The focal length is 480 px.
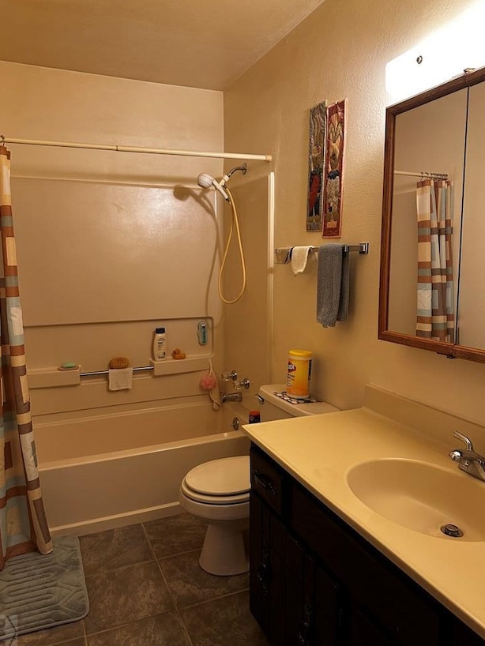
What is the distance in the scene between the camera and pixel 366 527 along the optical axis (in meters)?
1.05

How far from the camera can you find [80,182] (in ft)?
9.40

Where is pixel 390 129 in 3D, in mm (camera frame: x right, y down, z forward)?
(500, -652, 1597)

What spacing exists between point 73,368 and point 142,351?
443mm

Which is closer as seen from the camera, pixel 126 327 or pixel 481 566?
pixel 481 566

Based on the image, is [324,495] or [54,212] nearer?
[324,495]

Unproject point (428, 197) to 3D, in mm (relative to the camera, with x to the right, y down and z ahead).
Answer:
(580, -391, 1478)

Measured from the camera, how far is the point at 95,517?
247 cm

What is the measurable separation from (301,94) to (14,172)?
1685 mm

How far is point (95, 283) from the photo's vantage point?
295cm

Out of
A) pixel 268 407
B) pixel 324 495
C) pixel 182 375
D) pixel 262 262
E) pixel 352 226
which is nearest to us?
pixel 324 495

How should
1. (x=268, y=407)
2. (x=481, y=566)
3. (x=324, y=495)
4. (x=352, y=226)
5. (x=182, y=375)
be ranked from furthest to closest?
(x=182, y=375), (x=268, y=407), (x=352, y=226), (x=324, y=495), (x=481, y=566)

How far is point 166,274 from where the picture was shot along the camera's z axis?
123 inches

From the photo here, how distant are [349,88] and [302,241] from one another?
69cm

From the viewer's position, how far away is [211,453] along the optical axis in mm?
2648

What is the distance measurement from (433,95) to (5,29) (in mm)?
2044

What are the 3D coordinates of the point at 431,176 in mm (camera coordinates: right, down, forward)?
(584, -452, 1461)

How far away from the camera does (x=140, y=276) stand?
3.05 metres

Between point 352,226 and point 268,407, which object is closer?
point 352,226

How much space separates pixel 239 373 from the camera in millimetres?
3053

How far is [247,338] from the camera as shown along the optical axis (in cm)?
293

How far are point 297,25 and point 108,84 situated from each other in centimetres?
125

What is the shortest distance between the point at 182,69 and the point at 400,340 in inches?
82.9
